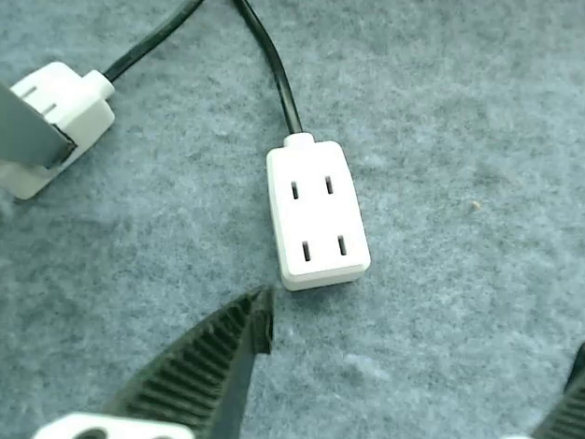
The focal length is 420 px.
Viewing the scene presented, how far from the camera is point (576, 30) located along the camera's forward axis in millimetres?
194

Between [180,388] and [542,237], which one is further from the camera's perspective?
[542,237]

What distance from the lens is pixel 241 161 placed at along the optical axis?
0.17 meters

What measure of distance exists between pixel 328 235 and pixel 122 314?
0.08m

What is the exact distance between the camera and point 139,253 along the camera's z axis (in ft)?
0.52

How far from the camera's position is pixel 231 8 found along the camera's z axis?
19.7 cm

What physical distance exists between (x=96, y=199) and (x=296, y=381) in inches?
3.99

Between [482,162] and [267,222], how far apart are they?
0.09m

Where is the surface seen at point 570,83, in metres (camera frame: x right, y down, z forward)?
(0.123, -0.060, 0.184)

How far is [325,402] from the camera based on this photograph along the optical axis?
0.14 metres

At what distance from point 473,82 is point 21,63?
0.646 feet

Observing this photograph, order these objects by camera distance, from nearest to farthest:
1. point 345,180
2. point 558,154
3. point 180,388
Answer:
point 180,388, point 345,180, point 558,154

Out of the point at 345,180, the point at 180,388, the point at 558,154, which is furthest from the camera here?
the point at 558,154

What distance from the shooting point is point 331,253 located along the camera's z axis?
0.14 m

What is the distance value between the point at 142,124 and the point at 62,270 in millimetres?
65

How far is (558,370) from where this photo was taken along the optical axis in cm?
14.3

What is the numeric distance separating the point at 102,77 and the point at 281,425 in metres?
0.14

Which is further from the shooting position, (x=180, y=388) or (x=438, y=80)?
(x=438, y=80)

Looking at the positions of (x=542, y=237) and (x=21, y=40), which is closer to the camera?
(x=542, y=237)

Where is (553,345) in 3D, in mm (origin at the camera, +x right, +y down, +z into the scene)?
(91, 44, 146)

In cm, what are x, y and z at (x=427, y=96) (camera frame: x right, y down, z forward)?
(5.8, -5.3, 18.0)

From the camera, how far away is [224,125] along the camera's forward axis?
176mm

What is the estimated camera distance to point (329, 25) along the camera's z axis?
0.19 m
